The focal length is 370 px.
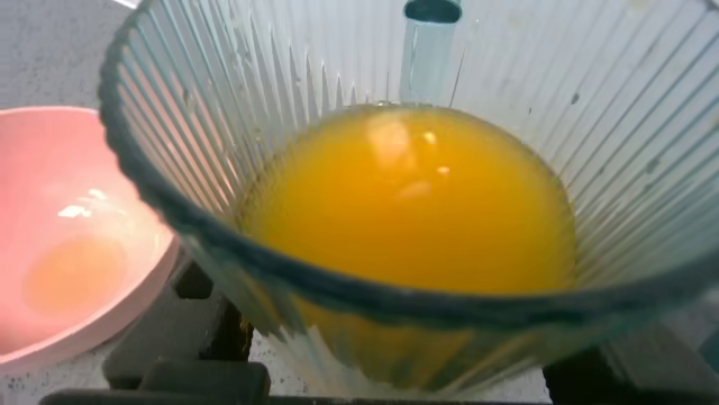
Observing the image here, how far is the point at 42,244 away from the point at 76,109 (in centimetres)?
8.9

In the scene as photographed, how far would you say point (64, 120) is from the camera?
213mm

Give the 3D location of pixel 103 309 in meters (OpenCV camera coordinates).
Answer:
(-0.107, 0.044, 0.153)

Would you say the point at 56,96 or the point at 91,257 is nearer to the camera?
the point at 91,257

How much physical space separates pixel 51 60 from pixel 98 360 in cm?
30.0

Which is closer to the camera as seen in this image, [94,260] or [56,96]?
[94,260]

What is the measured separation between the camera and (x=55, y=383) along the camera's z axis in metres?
0.19

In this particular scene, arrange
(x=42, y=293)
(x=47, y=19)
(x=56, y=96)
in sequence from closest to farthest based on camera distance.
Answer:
(x=42, y=293) < (x=56, y=96) < (x=47, y=19)

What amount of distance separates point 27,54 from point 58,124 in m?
0.20

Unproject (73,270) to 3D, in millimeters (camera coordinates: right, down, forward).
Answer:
(-178, 40, 227)

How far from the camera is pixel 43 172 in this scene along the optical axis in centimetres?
22.2

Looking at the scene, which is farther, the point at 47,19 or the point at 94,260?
the point at 47,19

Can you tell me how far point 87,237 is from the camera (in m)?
0.24

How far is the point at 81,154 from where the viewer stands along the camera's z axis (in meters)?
0.22

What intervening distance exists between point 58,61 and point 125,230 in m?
0.23

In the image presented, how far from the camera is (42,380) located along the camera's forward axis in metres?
0.19

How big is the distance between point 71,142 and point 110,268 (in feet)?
0.27

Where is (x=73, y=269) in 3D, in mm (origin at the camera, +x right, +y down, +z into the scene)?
(-178, 39, 227)

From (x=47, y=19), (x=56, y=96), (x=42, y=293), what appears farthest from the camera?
(x=47, y=19)

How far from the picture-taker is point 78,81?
0.33 metres

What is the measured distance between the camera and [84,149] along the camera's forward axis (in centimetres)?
22.2

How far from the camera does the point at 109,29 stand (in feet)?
1.26

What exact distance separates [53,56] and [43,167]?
19.6 cm
